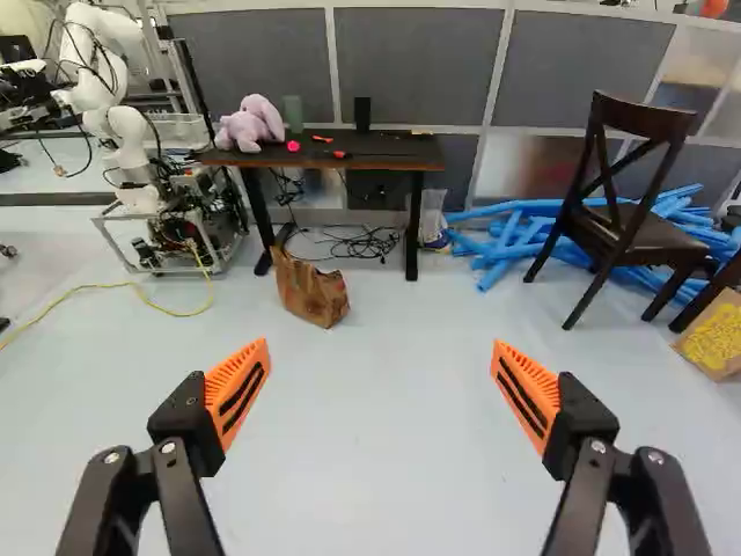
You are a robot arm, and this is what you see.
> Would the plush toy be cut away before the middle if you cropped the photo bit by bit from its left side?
yes
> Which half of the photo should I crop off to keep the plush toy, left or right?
right
